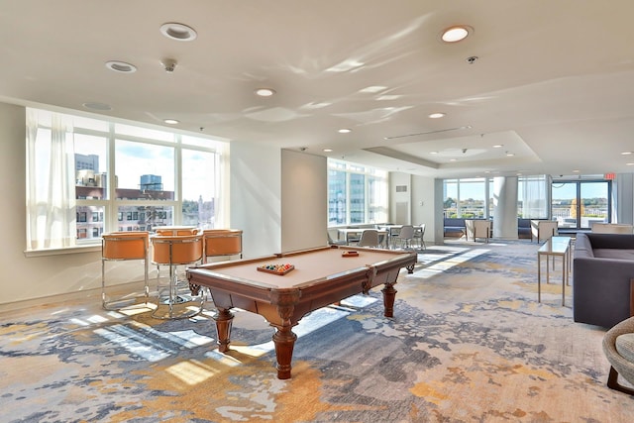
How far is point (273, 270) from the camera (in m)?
2.992
